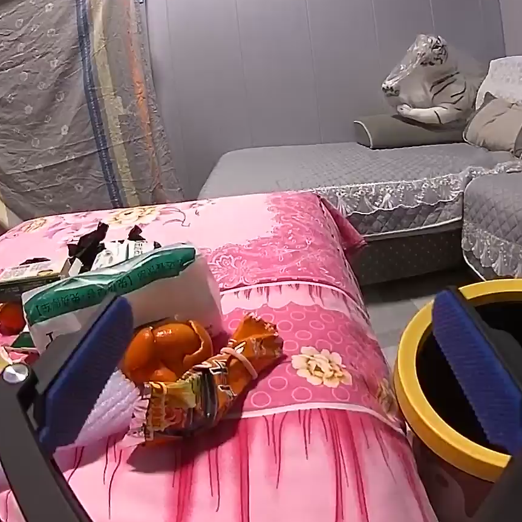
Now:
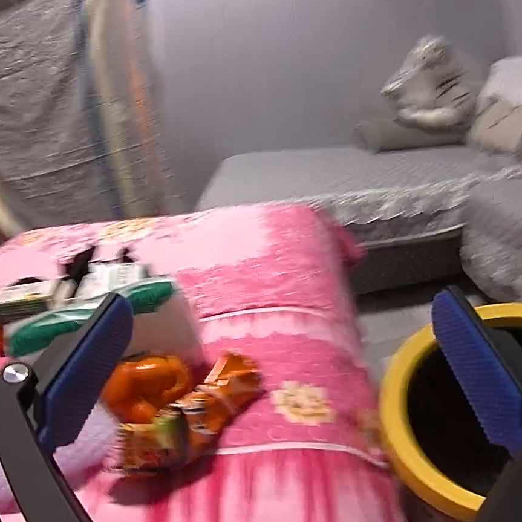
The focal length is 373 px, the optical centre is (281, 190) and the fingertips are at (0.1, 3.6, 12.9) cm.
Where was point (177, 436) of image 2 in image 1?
[203, 396]
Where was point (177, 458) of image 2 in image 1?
[203, 419]
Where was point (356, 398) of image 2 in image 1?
[372, 366]
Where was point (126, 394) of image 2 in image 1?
[146, 360]
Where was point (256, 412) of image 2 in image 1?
[279, 375]
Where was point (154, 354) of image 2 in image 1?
[175, 320]
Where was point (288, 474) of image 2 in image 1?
[314, 433]
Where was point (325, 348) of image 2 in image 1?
[339, 317]
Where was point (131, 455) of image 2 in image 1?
[158, 414]
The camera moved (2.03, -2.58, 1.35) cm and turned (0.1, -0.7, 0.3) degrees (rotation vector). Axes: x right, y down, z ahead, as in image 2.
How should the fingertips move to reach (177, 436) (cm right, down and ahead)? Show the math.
Match in image 1: (203, 396)
Lens distortion: too large to triangulate
Estimated depth: about 19.0 cm
Right of the camera: about -6.5 cm
Down from the camera: about 15.4 cm
Offset = (right, down, depth) - fingertips = (-6.5, 15.4, 19.0) - (0.1, 3.6, 12.9) = (-6.6, 11.8, 6.1) cm
Would closing now pinch that exact spot? no
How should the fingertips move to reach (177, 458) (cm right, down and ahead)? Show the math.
Match in image 1: (203, 419)
Lens distortion: too large to triangulate
Estimated depth: about 18.5 cm
Right of the camera: about -6.6 cm
Down from the camera: about 17.0 cm
Offset = (right, down, depth) - fingertips = (-6.6, 17.0, 18.5) - (0.1, 3.6, 12.9) = (-6.7, 13.4, 5.6) cm
Would closing now pinch that exact spot? no
